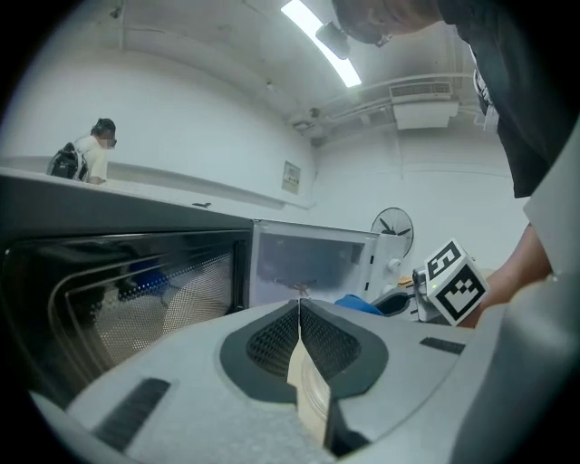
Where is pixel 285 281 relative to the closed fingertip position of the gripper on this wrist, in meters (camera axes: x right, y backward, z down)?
(-0.040, -0.392, 0.133)

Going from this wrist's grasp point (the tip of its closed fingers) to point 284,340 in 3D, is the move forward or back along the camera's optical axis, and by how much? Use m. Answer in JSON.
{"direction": "back", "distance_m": 0.028}

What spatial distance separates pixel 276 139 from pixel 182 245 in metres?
2.62

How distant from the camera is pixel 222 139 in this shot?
150.0cm

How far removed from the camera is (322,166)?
285.0 centimetres

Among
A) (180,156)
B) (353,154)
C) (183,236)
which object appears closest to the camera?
(183,236)

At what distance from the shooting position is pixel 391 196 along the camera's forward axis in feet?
6.36

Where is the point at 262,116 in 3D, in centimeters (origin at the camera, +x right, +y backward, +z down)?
(-52.6, -183.6, -191.5)

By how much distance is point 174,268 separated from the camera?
0.332ft

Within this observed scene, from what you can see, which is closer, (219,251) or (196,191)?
(219,251)

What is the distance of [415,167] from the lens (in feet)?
5.43

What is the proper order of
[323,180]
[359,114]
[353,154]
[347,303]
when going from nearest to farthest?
[347,303] → [359,114] → [353,154] → [323,180]

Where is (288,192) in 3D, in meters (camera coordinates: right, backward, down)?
(-0.105, -2.512, -0.747)

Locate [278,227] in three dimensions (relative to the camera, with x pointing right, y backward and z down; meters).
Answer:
(-0.036, -0.314, -0.012)

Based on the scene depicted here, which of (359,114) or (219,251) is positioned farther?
(359,114)

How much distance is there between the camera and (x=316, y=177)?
2935mm

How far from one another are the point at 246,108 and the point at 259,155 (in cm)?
80.2

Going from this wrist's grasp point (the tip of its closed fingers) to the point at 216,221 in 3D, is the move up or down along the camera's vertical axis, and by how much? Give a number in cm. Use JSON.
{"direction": "up", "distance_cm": 6.6}

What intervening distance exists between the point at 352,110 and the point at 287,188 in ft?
6.03

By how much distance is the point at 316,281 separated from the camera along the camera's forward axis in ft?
1.73

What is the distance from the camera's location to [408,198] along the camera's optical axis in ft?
5.76

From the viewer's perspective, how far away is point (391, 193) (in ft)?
6.35

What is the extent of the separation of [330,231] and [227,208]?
5.978 feet

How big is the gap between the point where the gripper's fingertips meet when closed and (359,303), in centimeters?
15.7

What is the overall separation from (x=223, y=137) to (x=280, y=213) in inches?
60.60

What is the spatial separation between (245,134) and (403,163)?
256.0cm
